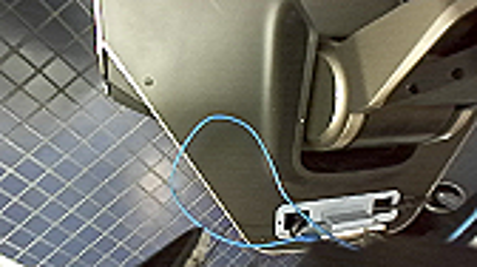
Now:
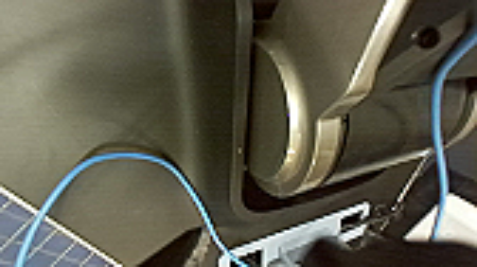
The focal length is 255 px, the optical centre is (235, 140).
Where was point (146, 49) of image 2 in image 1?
[249, 53]
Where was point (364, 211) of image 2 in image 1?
[394, 199]
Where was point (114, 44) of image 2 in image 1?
[234, 48]
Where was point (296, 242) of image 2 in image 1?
[336, 211]
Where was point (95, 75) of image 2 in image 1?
[220, 65]
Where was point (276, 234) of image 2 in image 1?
[320, 200]
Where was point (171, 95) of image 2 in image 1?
[260, 82]
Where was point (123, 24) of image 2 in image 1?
[240, 38]
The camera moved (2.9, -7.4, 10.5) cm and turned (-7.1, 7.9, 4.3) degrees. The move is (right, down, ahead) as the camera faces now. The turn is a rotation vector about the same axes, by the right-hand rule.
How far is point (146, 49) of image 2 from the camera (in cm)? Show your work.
In image 1: (249, 53)
Lens distortion: small
Corrected for the turn = (249, 53) rotated by (7.1, -7.9, -4.3) degrees = (205, 16)
Parallax in x = 205 − 146 = 59 px
Pixels from centre = 205 − 235 = -30 px
Depth = (focal length × move right − pixels from centre × move ahead) ÷ parallax = (255 × 2.9 − (-30) × 10.5) ÷ 59 = (739.5 − (-315)) ÷ 59 = 1054.5 ÷ 59 = 17.9 cm
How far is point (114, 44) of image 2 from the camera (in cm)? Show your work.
In image 1: (234, 48)
Lens distortion: small
Corrected for the turn = (234, 48) rotated by (7.1, -7.9, -4.3) degrees = (189, 11)
Parallax in x = 189 − 114 = 75 px
Pixels from centre = 189 − 235 = -46 px
Depth = (focal length × move right − pixels from centre × move ahead) ÷ parallax = (255 × 2.9 − (-46) × 10.5) ÷ 75 = (739.5 − (-483)) ÷ 75 = 1222.5 ÷ 75 = 16.3 cm
